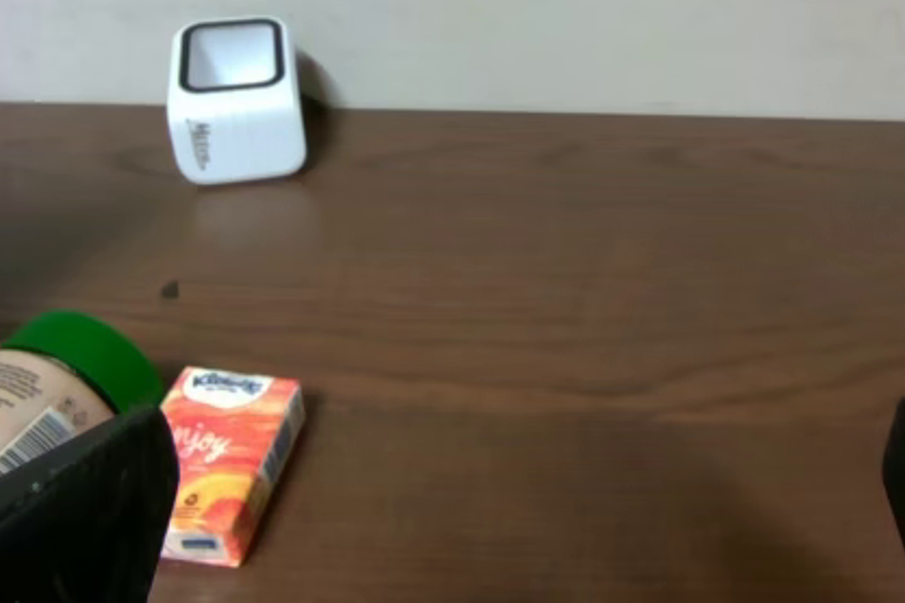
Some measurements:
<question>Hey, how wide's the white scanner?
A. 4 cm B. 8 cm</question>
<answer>B</answer>
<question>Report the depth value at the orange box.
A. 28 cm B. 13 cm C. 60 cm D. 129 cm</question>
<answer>A</answer>
